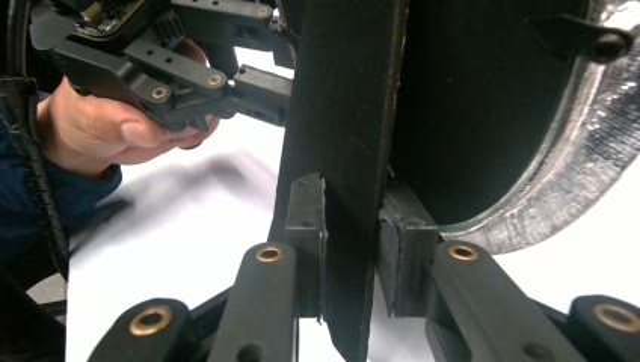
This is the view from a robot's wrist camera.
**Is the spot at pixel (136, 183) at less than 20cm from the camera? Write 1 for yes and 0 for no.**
0

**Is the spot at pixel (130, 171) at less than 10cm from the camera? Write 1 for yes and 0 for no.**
0

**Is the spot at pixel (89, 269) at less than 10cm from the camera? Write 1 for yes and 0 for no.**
0

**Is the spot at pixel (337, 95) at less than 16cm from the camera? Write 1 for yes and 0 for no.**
1

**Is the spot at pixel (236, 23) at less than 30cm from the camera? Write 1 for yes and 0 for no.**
1

